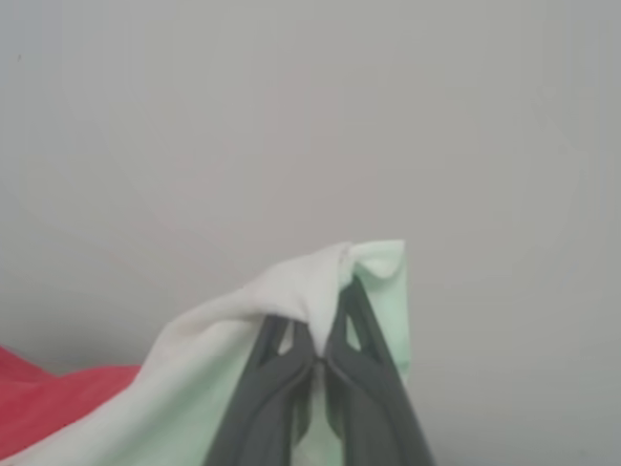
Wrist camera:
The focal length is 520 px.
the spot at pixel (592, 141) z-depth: 415 millimetres
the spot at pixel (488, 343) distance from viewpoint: 554 millimetres
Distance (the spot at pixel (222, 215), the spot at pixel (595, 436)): 474 millimetres
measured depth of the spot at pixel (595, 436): 583 millimetres
